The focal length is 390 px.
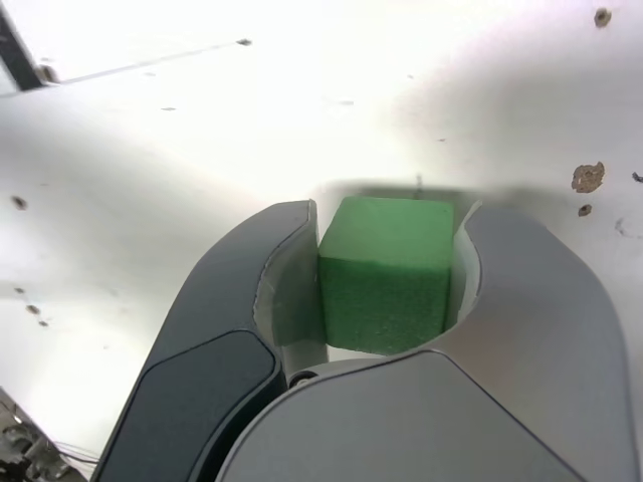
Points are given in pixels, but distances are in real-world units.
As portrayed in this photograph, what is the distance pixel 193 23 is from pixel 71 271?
8.17 inches

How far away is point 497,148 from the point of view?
15.5cm

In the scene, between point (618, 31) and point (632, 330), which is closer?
point (618, 31)

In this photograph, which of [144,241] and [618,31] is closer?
[618,31]

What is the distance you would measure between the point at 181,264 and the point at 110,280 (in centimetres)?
7.0

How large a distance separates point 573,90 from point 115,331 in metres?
0.33

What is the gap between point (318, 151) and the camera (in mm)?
178

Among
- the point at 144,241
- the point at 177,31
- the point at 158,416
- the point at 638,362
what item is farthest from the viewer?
the point at 144,241

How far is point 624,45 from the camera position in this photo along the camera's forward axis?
12.7cm

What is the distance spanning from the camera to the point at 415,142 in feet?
0.54

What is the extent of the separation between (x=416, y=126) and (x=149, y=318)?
0.23 m

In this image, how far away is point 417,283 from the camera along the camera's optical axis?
117mm

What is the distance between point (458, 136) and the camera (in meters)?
0.16

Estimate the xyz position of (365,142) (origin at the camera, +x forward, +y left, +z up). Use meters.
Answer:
(0.169, -0.020, 0.043)

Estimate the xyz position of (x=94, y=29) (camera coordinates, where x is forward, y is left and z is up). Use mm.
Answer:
(175, 101, 96)

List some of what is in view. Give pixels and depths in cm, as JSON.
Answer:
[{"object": "green cube", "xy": [385, 273], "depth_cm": 11.9}]

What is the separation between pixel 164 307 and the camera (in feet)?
0.90

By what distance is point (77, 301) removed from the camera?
0.30 metres
